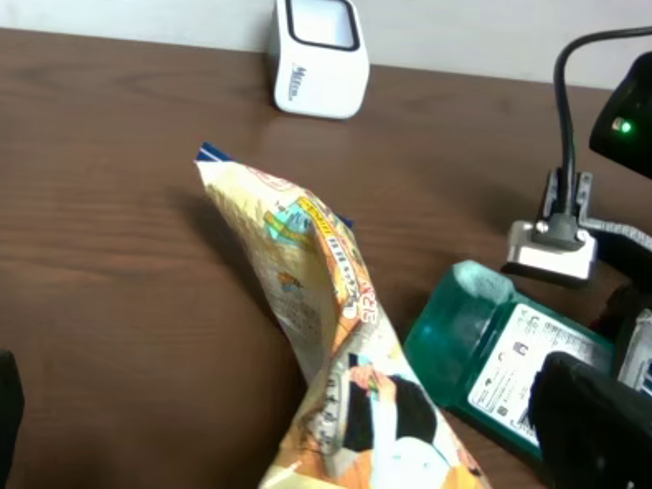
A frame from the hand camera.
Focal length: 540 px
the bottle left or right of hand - Right.
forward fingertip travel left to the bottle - 13.9 cm.
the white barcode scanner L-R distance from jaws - 4.2 cm right.
